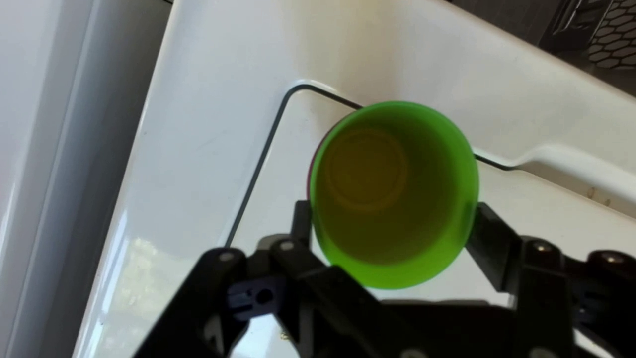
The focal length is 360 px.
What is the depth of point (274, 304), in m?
0.118
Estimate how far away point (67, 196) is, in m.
0.328
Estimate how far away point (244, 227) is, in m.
0.281
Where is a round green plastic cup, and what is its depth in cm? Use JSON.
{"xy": [394, 183], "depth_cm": 24.6}
